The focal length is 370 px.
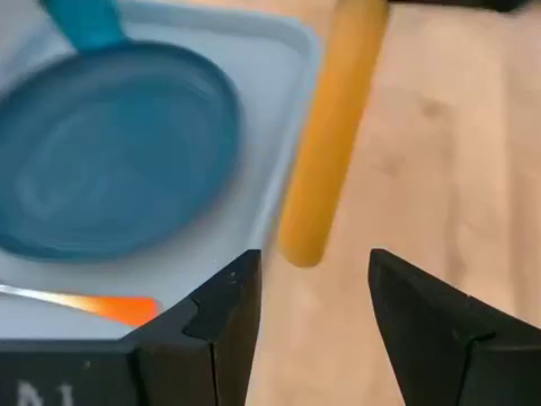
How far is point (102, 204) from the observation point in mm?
324

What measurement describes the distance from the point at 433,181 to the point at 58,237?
32.1 centimetres

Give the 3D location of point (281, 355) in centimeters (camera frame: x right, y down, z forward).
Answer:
(0.8, 10.7, 25.3)

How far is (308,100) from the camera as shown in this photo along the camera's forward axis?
0.34 m

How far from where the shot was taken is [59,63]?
37.6 cm

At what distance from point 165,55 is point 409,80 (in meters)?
0.26

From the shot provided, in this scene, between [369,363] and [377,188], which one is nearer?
[369,363]

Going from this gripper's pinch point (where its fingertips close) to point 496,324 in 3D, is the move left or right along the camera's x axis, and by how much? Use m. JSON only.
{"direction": "right", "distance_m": 0.024}

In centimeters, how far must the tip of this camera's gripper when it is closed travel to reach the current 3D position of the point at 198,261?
20.0

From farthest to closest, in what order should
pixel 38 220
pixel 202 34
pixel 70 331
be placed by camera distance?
pixel 202 34
pixel 38 220
pixel 70 331

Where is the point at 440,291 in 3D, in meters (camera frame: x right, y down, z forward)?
(0.035, 0.018, 0.074)

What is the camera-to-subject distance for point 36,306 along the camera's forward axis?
28.4cm

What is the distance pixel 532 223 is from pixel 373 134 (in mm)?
153

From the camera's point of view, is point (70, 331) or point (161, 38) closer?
point (70, 331)

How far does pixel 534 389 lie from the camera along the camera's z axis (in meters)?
0.04

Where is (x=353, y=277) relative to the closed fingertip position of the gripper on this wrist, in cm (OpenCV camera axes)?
(5.0, 3.7, 16.8)

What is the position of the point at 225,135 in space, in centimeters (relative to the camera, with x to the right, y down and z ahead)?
(-4.0, -6.1, 33.4)

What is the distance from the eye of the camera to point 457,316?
0.06 metres

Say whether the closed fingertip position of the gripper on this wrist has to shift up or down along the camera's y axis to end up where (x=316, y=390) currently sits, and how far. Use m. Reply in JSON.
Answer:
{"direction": "down", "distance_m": 0.105}

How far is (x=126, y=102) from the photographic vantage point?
383 millimetres

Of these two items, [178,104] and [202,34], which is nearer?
[178,104]

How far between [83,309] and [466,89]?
0.41m

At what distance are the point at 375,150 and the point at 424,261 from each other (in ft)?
0.37

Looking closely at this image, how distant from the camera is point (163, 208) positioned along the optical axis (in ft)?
1.03

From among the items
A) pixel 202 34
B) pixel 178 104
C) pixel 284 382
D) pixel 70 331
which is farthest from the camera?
pixel 202 34

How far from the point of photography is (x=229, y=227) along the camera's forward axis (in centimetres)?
30.7

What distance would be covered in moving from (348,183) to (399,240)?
2.64 inches
